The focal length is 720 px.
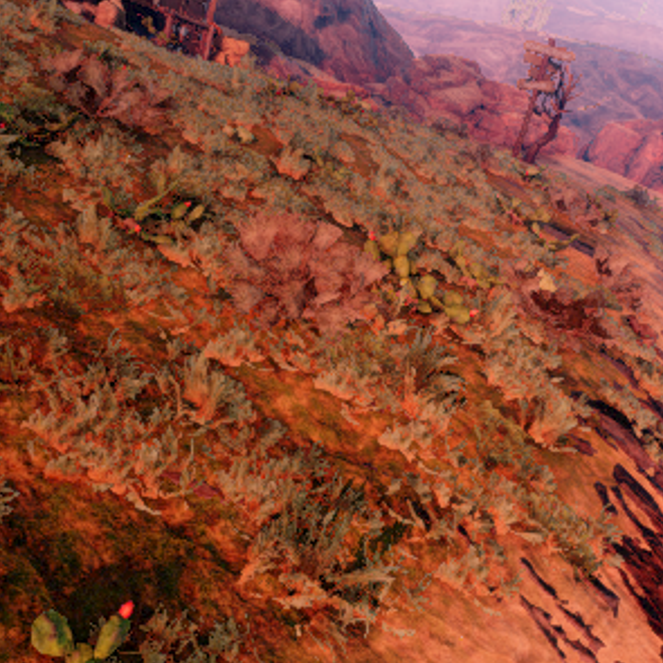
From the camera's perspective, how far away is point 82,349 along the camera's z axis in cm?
426

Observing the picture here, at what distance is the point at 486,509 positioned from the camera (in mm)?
4517

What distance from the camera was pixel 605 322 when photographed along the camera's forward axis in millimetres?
7258

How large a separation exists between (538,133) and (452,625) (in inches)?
1261

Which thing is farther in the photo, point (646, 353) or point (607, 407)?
point (646, 353)

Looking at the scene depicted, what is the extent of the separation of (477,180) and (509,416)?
8.03 meters

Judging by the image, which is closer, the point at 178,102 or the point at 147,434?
the point at 147,434

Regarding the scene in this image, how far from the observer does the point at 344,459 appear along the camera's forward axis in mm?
4432

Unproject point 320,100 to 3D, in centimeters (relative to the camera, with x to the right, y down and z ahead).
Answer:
(-18, -420, 1276)

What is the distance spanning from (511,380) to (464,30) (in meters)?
71.9

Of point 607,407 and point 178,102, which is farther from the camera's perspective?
point 178,102

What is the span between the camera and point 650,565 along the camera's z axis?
512cm

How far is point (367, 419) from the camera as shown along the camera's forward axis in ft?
15.8

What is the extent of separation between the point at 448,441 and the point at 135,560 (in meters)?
2.42

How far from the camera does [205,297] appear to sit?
17.2ft

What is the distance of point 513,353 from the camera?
620 centimetres

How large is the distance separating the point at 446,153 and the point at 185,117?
5.99 meters

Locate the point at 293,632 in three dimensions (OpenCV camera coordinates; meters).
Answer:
(-0.16, 1.33, 3.29)

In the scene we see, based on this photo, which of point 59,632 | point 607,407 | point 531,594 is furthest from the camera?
point 607,407

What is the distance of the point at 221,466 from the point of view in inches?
154

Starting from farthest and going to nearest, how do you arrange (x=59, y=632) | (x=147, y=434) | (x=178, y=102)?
(x=178, y=102)
(x=147, y=434)
(x=59, y=632)

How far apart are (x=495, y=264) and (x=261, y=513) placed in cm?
576

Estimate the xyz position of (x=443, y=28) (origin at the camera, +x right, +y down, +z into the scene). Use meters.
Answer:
(11.48, -30.86, 70.78)
